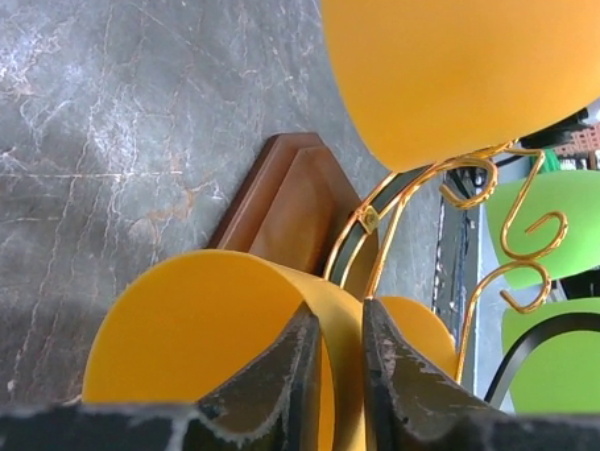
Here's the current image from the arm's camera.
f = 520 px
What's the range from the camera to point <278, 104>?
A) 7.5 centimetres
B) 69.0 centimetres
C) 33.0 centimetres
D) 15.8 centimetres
C
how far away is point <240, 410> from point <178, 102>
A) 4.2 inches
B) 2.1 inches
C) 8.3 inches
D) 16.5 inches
C
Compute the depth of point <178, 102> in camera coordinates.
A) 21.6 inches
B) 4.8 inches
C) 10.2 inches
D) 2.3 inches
C
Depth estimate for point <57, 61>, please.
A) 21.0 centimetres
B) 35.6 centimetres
A
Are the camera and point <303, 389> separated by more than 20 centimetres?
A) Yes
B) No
B
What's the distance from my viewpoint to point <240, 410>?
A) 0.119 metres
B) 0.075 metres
B
